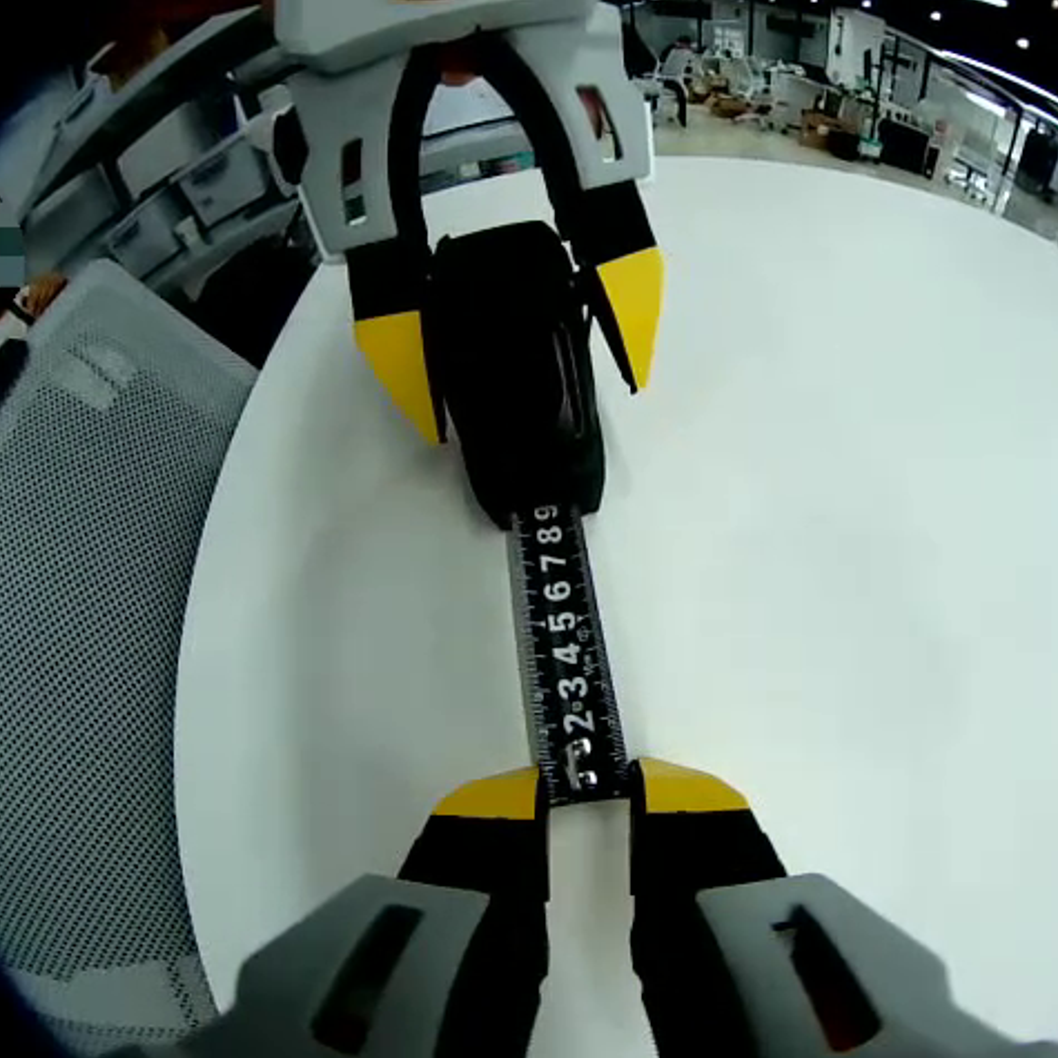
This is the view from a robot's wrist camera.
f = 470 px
the tape measure at (575, 729) span across (m)	0.025
the tape measure at (575, 729) depth estimate (m)	0.121
